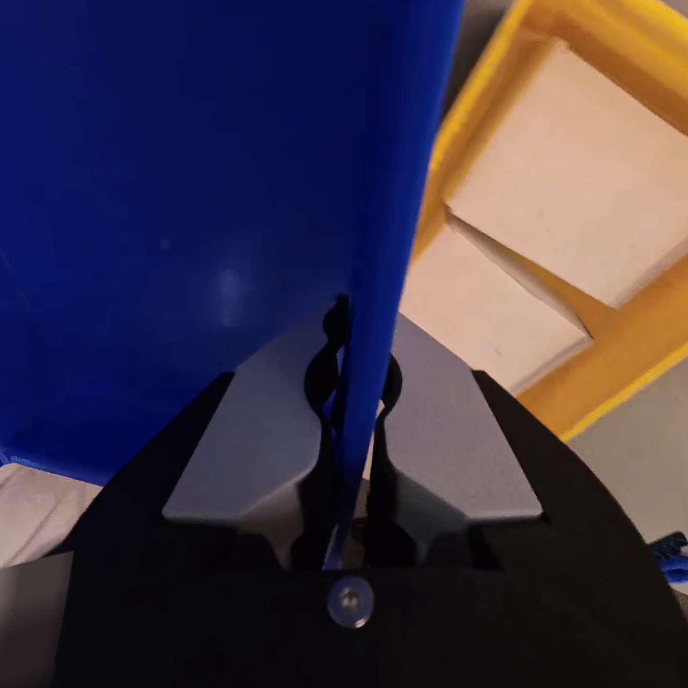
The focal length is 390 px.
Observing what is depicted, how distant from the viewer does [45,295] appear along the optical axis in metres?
0.20

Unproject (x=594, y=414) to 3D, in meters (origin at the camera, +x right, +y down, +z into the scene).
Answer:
(0.193, 0.053, 0.291)

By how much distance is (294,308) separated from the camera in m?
0.18

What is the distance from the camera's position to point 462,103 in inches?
7.32

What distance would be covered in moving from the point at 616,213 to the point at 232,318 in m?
0.25

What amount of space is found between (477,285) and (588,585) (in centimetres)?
25.9

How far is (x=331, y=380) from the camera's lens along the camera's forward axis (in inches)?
4.34

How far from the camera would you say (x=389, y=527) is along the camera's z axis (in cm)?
34.4

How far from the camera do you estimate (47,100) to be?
146mm

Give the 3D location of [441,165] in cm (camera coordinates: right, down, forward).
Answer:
(6.4, -11.6, 24.7)

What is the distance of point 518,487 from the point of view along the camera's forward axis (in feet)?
0.22

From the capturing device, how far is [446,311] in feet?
1.02

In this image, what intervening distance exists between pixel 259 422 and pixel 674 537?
0.77 meters

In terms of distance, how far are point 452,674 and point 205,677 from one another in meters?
0.03

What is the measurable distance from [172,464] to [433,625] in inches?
2.04

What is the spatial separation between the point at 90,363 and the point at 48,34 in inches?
6.32

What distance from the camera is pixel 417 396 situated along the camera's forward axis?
88 millimetres

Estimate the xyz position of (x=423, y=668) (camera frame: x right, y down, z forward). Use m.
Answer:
(0.009, 0.037, 0.045)
